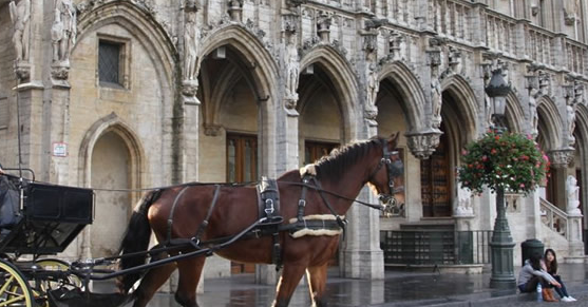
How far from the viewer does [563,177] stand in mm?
28592

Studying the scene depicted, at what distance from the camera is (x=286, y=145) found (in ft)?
54.4

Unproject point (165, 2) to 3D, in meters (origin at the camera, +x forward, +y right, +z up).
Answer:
(14.55, -2.40, 2.81)

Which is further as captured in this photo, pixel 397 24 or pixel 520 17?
pixel 520 17

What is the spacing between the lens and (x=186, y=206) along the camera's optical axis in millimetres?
7708

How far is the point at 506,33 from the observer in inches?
979

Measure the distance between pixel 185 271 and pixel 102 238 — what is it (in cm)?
689

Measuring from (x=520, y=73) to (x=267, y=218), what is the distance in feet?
62.8

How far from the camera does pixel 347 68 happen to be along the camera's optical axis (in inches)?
730

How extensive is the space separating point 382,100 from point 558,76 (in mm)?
6825

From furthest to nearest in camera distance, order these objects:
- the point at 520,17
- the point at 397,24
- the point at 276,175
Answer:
the point at 520,17, the point at 397,24, the point at 276,175

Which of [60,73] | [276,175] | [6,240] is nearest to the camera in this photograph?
[6,240]

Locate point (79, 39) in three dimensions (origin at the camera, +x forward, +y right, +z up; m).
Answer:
(13.16, -3.63, 1.93)

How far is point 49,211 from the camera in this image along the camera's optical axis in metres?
6.95

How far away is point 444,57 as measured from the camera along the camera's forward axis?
72.0ft

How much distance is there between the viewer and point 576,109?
1106 inches

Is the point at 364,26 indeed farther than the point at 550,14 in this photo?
No

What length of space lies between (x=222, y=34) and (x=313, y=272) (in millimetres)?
8527

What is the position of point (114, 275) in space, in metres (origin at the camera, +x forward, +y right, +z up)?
(7.12, -1.63, -1.11)

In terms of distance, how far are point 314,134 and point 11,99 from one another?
1051 centimetres

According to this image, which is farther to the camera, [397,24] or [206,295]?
[397,24]

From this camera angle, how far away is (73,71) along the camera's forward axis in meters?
13.2

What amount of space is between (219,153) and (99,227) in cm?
562
